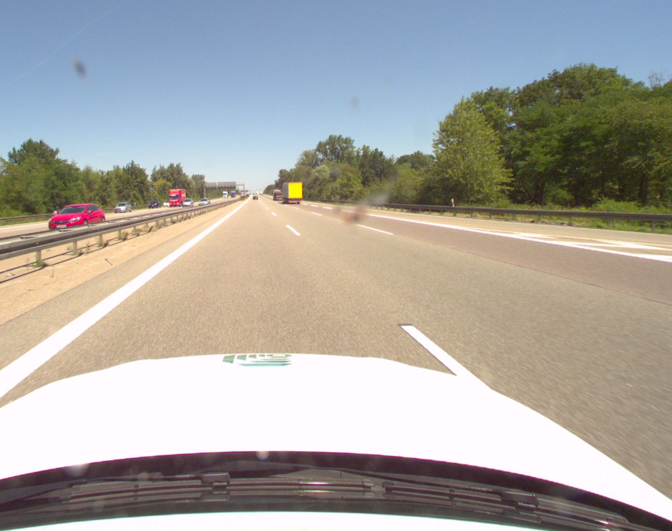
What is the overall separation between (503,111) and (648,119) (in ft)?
128

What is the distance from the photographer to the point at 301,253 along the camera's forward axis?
38.1 feet

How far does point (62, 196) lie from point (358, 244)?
58.6 m

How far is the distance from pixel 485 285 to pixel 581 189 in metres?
48.9

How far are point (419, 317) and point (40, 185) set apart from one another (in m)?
65.2

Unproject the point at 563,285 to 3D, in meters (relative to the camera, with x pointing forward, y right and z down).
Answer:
(8.16, 3.67, 0.24)

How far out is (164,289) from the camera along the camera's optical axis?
269 inches

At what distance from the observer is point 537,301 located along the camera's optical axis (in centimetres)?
691

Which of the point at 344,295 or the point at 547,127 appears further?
the point at 547,127

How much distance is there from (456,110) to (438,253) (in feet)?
105

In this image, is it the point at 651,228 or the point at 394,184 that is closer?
the point at 651,228

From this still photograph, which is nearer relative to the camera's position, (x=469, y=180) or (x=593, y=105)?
(x=469, y=180)

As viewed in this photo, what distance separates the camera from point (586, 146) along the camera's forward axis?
46798 millimetres

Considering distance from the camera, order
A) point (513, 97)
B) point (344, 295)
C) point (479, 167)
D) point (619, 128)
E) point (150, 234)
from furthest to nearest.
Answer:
point (513, 97) → point (619, 128) → point (479, 167) → point (150, 234) → point (344, 295)

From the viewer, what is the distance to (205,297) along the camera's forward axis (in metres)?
6.32

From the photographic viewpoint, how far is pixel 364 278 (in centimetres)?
831

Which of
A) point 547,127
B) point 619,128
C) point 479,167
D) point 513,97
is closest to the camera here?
point 479,167

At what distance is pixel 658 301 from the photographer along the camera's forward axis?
717 centimetres

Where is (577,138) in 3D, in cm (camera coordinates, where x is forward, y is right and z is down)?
(4700, 2371, -1294)

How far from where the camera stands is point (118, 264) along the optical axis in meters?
9.22

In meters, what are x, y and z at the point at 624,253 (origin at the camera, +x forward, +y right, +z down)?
(12.48, 7.04, -0.45)

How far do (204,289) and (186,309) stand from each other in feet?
3.82

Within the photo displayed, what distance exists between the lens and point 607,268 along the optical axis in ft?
32.7
